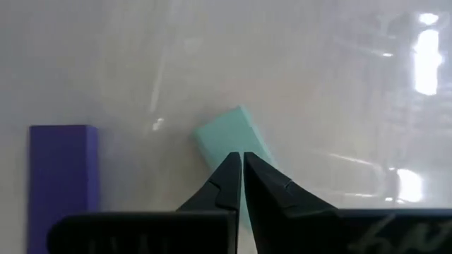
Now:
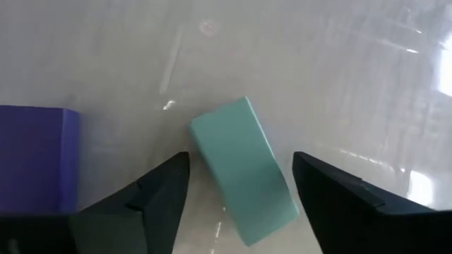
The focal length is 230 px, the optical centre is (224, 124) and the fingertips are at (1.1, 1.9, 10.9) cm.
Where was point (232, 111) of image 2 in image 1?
[229, 118]
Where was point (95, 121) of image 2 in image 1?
[108, 136]
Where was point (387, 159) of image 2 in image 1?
[376, 160]
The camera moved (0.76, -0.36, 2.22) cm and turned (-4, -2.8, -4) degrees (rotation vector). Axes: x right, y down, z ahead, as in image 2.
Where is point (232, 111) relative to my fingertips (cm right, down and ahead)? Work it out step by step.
Same point in image 1: (229, 118)
Lens distortion: small
With the camera's turn undone = (229, 118) rotated by (4, 2.8, 4) degrees = (241, 103)
Disparity in x = 241 - 232 = 9 px, too small to triangulate
Depth ~ 9.4 cm
Right of the camera = (x - centre x) * depth / focal length = (232 - 224) * 9.4 / 230 = 0.3 cm
Down from the camera = (y - centre y) * depth / focal length = (111 - 124) * 9.4 / 230 = -0.5 cm
Offset = (right, down, depth) - fingertips = (0.3, -0.5, 9.4) - (1.1, 1.9, 10.9) = (-0.8, -2.4, -1.5) cm
If I closed now, would that point be between the fingertips? no
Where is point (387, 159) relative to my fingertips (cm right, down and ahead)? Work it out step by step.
Same point in image 1: (376, 160)
Lens distortion: small
With the camera's turn undone = (376, 160) rotated by (4, 2.8, 4) degrees = (389, 156)
Disparity in y = 156 - 159 = -3 px, too small to triangulate
Depth ~ 12.6 cm
Right of the camera = (x - centre x) * depth / focal length = (387 - 224) * 12.6 / 230 = 8.9 cm
Down from the camera = (y - centre y) * depth / focal length = (159 - 124) * 12.6 / 230 = 1.9 cm
Offset = (right, down, depth) - fingertips = (8.9, 1.9, 12.6) - (1.1, 1.9, 10.9) = (7.8, 0.0, 1.7) cm
If I closed now, would that point be between the fingertips? no
